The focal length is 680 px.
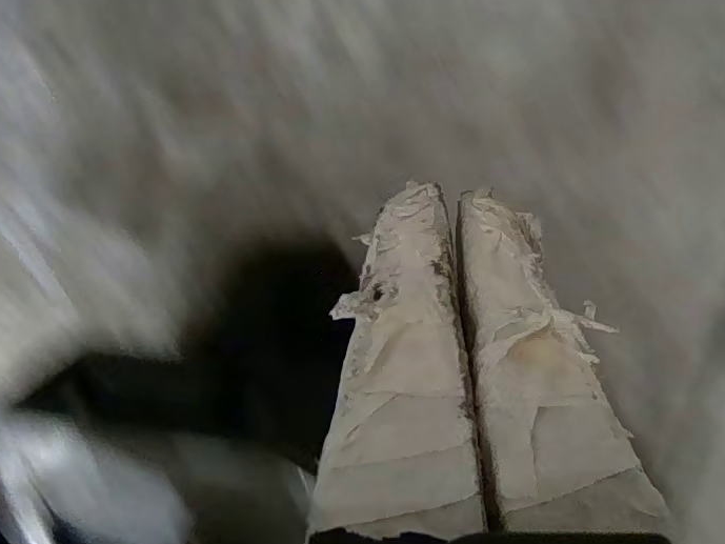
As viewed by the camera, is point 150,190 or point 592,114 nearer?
point 592,114

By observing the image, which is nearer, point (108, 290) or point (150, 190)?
point (150, 190)

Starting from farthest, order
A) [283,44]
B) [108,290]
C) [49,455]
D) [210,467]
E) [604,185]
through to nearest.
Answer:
[108,290] > [283,44] > [604,185] > [49,455] > [210,467]

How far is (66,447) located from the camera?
1.323 ft

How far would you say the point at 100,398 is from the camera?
1.337ft

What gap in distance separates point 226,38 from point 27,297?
472 millimetres

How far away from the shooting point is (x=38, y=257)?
2.525ft

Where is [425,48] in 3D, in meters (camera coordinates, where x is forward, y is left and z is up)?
(0.453, -0.043, 0.151)

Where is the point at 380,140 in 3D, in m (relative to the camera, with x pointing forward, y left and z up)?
(0.506, -0.014, 0.098)

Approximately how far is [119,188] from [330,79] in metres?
0.270

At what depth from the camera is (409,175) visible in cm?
51.2

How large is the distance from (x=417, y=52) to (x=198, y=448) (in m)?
0.289

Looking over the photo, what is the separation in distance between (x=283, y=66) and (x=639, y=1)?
0.831 feet

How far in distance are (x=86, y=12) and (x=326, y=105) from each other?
0.726ft

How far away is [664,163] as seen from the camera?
1.399 feet

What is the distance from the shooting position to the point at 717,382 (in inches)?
19.51

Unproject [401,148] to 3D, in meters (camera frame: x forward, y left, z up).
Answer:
(0.504, -0.029, 0.092)

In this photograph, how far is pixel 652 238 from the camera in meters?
0.457

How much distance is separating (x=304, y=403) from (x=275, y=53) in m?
0.269

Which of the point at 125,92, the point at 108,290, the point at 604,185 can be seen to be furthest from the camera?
the point at 108,290

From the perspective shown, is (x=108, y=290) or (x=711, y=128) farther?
(x=108, y=290)

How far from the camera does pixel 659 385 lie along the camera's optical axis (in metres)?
0.520

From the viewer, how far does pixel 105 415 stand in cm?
39.6
